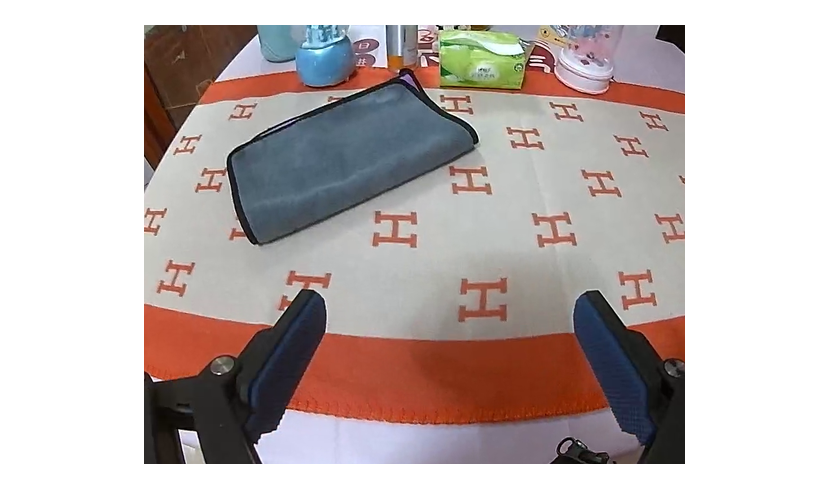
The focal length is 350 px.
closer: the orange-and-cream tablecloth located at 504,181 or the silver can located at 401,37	the orange-and-cream tablecloth
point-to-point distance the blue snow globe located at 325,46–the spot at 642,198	0.514 metres
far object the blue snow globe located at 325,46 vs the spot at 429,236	the blue snow globe located at 325,46
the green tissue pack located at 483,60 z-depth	0.458 metres
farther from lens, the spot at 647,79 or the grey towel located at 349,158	the spot at 647,79
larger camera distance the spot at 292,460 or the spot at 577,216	the spot at 577,216
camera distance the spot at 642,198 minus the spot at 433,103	-0.083 metres
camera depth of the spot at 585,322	0.104 metres
